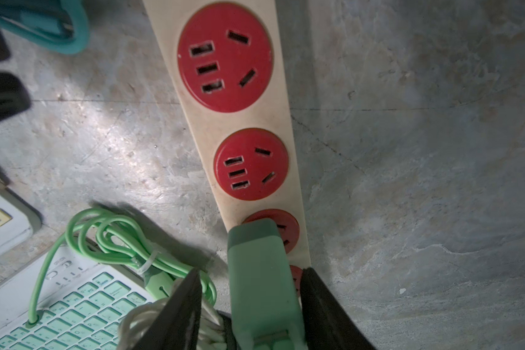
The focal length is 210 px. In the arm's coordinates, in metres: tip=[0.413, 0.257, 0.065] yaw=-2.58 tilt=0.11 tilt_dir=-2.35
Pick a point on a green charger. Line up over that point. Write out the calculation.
Green charger: pixel (262, 284)
Spot straight below the gripper: (247, 281)
Error right in the image ≈ 0.004 m
Error up in the image ≈ 0.012 m
Image right, in the arm's axes = (cos(yaw), sin(yaw)) = (cos(-2.58), sin(-2.58)) = (-0.846, -0.533)
Image up, in the arm's axes = (-sin(yaw), cos(yaw)) = (0.533, -0.846)
Move = error right * image right + error up * image up = 0.004 * (-0.846, -0.533) + 0.012 * (0.533, -0.846) = (0.003, -0.012) m
Goal = tip + move = (0.413, 0.257) + (0.003, -0.012) = (0.416, 0.245) m
Length of the move = sqrt(0.003^2 + (-0.012)^2) = 0.012 m
Lined up before the move (within 0.02 m)? 0.012 < 0.02, so yes
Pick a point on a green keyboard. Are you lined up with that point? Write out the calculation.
Green keyboard: pixel (79, 312)
Spot straight below the gripper: (247, 281)
Error right in the image ≈ -0.136 m
Error up in the image ≈ -0.096 m
Image right, in the arm's axes = (cos(yaw), sin(yaw)) = (cos(-2.58), sin(-2.58)) = (-0.846, -0.533)
Image up, in the arm's axes = (-sin(yaw), cos(yaw)) = (0.533, -0.846)
Move = error right * image right + error up * image up = -0.136 * (-0.846, -0.533) + (-0.096) * (0.533, -0.846) = (0.064, 0.154) m
Goal = tip + move = (0.413, 0.257) + (0.064, 0.154) = (0.477, 0.411) m
Length of the move = sqrt(0.064^2 + 0.154^2) = 0.167 m
Lined up (within 0.02 m)? 0.167 >= 0.02, so no
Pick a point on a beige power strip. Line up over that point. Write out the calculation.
Beige power strip: pixel (242, 119)
Spot straight below the gripper: (247, 281)
Error right in the image ≈ -0.001 m
Error up in the image ≈ 0.064 m
Image right, in the arm's axes = (cos(yaw), sin(yaw)) = (cos(-2.58), sin(-2.58)) = (-0.846, -0.533)
Image up, in the arm's axes = (-sin(yaw), cos(yaw)) = (0.533, -0.846)
Move = error right * image right + error up * image up = -0.001 * (-0.846, -0.533) + 0.064 * (0.533, -0.846) = (0.035, -0.054) m
Goal = tip + move = (0.413, 0.257) + (0.035, -0.054) = (0.448, 0.203) m
Length of the move = sqrt(0.035^2 + (-0.054)^2) = 0.064 m
Lined up before the move (within 0.02 m)? 0.064 >= 0.02, so no
